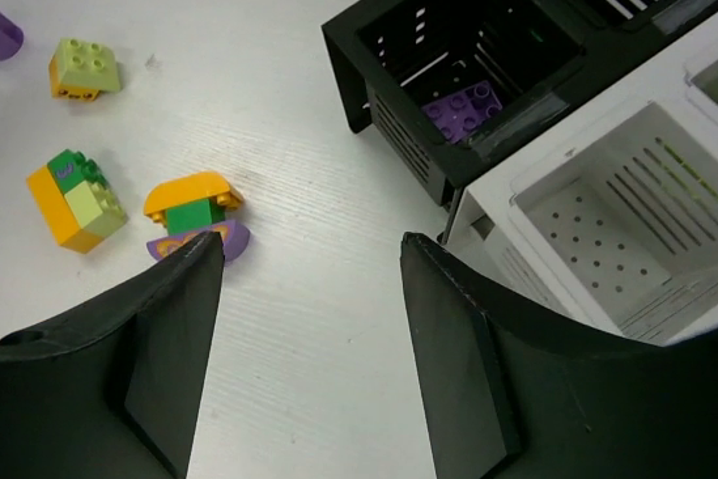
### Is a gripper opening of 20 millimetres too small to fit around the lime-green brick seen at (x=85, y=64)? Yes or no?
yes

### Which horizontal direction must the lime-green brick seen at (x=85, y=64) itself travel to be centred in the picture?
right

### with the lime-green brick seen at (x=85, y=64) as reference, is the lime green brick seen at (x=100, y=215) up or down in the image
down

### With the gripper camera fixed, should the lime green brick seen at (x=100, y=215) be shifted right or left to centre it horizontally?
right

